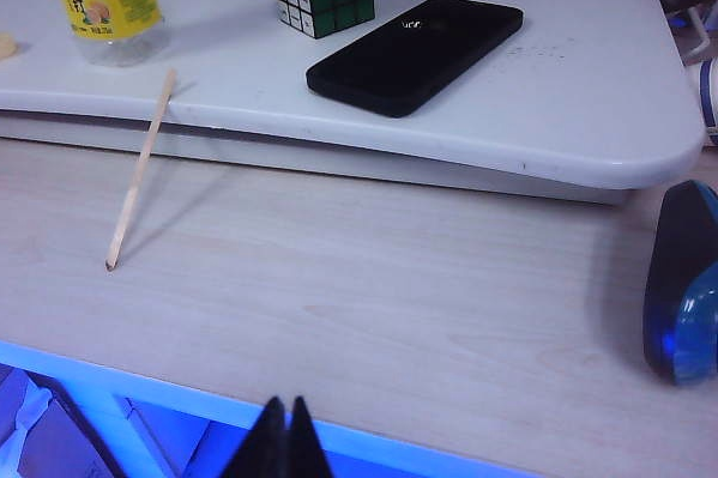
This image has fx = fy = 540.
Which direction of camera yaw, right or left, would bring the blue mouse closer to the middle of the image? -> right
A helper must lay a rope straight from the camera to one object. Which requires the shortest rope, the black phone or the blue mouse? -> the blue mouse
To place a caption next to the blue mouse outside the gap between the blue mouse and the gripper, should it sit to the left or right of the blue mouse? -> right
